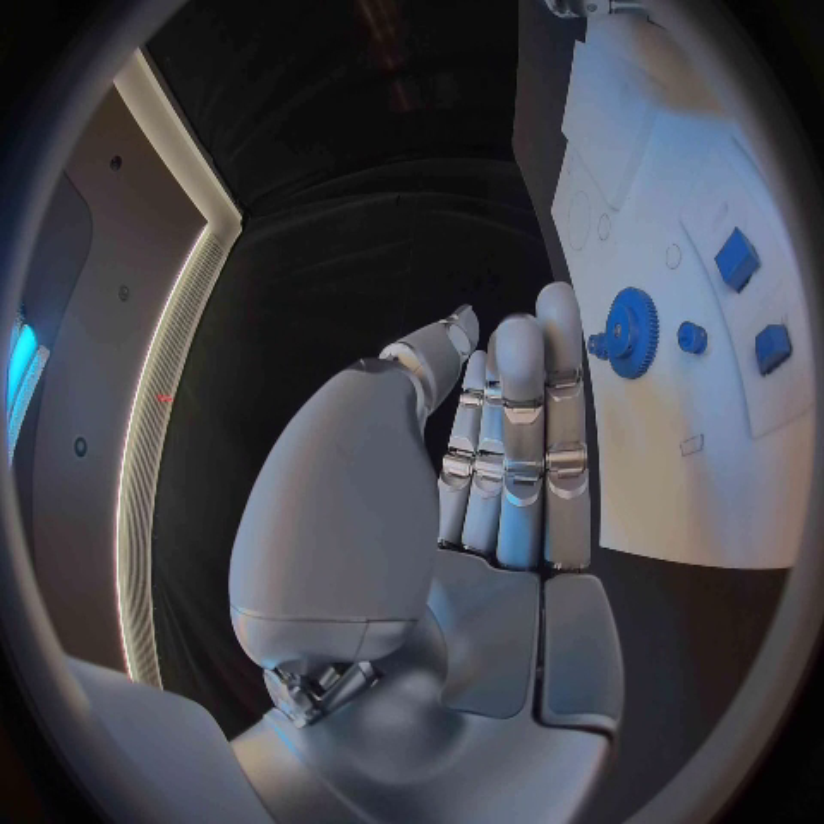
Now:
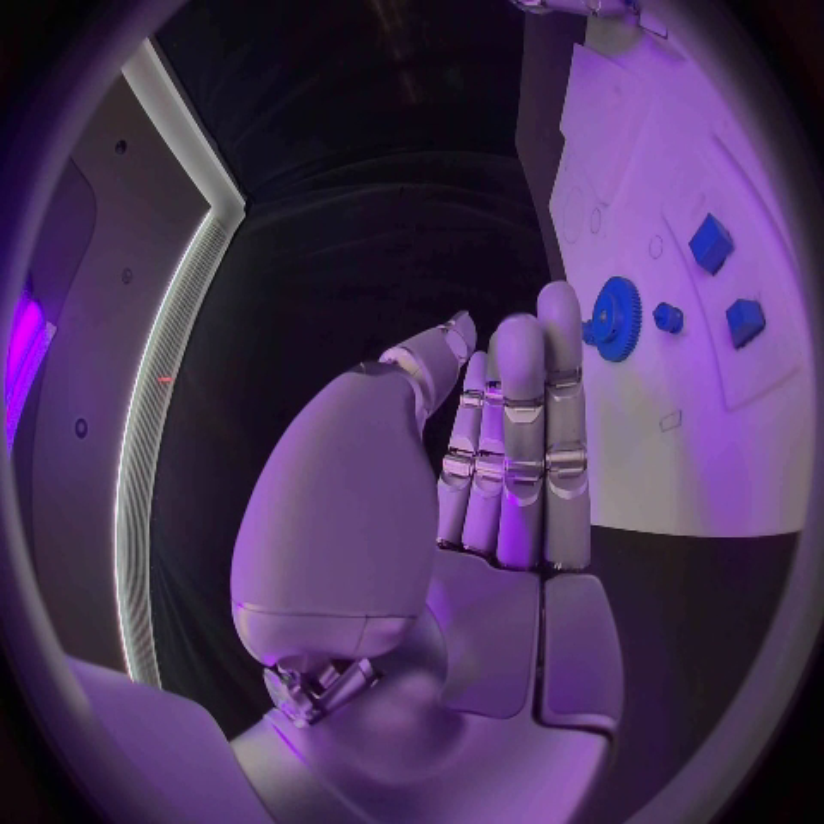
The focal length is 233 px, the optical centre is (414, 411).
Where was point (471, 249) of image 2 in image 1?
[470, 257]
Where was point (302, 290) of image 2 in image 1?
[301, 305]
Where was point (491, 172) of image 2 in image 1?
[488, 178]
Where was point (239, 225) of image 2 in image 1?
[236, 240]
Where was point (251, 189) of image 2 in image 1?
[247, 203]
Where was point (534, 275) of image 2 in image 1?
[537, 282]
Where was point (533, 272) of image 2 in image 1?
[535, 278]
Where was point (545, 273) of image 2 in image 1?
[548, 279]
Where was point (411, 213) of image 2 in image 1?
[408, 223]
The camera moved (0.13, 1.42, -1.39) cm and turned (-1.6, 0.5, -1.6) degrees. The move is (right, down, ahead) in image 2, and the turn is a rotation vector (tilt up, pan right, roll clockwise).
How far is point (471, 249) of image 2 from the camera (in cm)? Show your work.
Same point in image 1: (470, 257)
Lens distortion: too large to triangulate
Depth by eye ~ 68.3 cm
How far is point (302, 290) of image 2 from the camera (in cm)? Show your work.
Same point in image 1: (301, 305)
Lens distortion: too large to triangulate
Depth by eye ~ 78.7 cm
